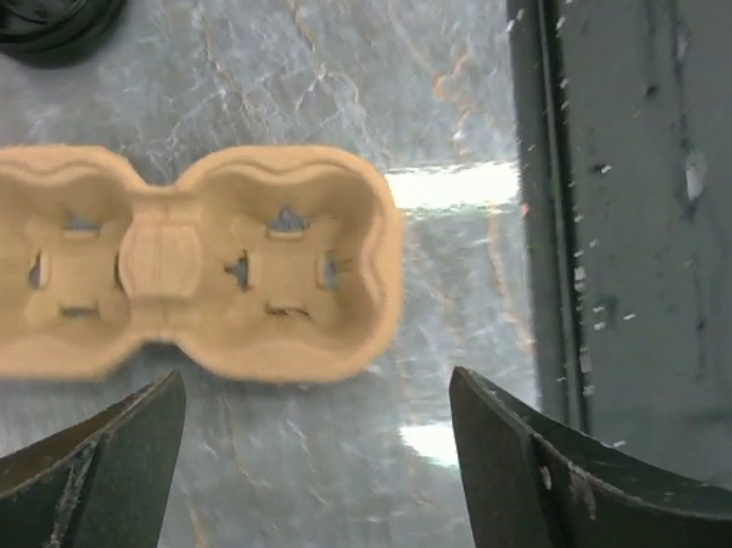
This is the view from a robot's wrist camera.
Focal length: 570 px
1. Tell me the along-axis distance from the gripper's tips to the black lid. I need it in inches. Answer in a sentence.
The approach depth from the fingertips to the black lid is about 8.2 inches.
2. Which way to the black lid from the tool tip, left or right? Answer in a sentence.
Relative to the gripper, the black lid is on the left.
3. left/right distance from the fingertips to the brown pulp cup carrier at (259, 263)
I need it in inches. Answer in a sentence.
The off-center distance of the brown pulp cup carrier from the gripper centerline is 1.2 inches to the left.
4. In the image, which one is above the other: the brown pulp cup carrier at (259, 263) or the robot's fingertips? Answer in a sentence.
The brown pulp cup carrier at (259, 263) appears above the robot's fingertips in the image.
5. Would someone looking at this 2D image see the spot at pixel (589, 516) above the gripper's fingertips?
No.
